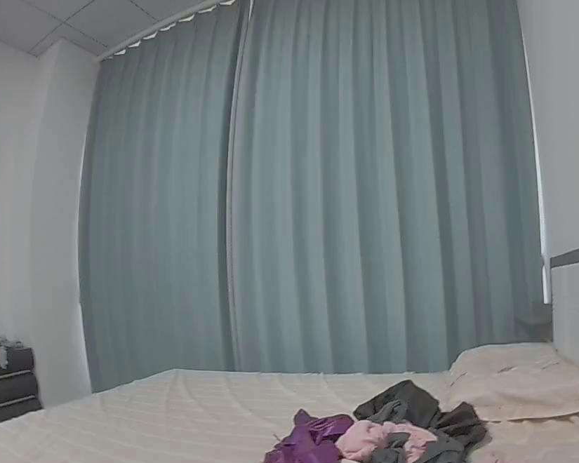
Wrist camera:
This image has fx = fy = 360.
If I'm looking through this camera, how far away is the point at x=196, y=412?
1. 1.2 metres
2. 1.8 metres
1
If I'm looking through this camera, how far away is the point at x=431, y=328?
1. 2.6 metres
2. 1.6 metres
2
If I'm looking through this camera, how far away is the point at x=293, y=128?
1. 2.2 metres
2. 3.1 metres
1
